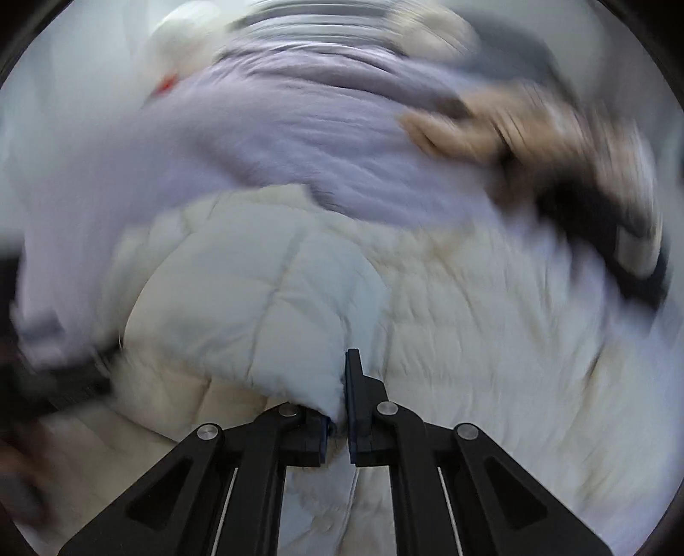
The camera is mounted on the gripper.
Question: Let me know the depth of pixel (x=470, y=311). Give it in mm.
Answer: 182 mm

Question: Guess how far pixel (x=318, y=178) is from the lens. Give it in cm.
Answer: 29.0 cm

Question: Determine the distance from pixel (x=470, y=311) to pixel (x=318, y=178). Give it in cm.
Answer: 22.1 cm

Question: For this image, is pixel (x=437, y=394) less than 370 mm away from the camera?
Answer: Yes

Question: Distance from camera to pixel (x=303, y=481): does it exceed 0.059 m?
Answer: Yes

